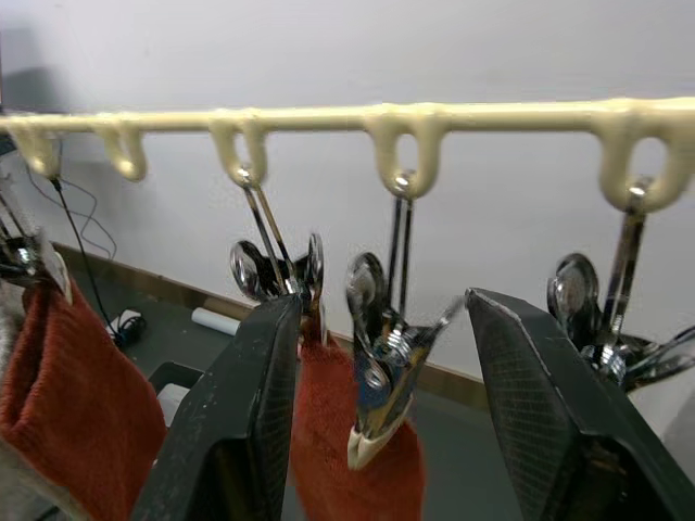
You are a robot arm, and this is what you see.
I'd like the distance from the camera to the spot at [505, 449].

3.2in.

Please compute the straight-line distance between the spot at [567, 415] and the spot at [269, 392].

1.8in.

Which is closer to where the photo was taken from, the spot at [512, 300] or the spot at [186, 422]?

The spot at [186, 422].

What distance is there between the spot at [186, 422] and the spot at [505, 449]?

2.3in.

What's the camera's distance to the spot at [567, 415]?

2.4in.

